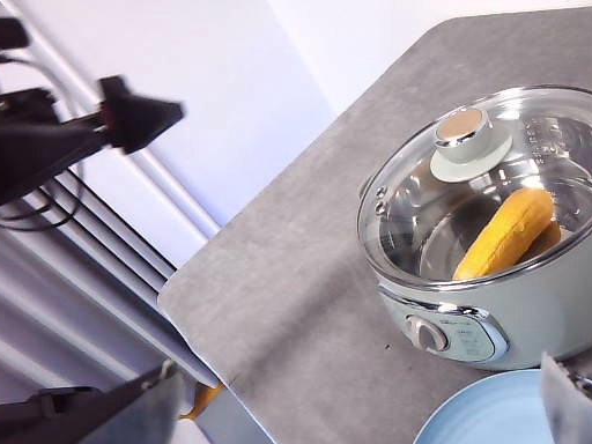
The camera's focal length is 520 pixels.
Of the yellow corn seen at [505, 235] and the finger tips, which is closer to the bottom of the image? the finger tips
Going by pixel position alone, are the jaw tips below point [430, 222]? yes
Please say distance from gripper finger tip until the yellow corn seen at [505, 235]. 364 millimetres
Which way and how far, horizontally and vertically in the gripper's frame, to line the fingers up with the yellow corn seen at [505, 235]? 127 millimetres right / 63 millimetres down
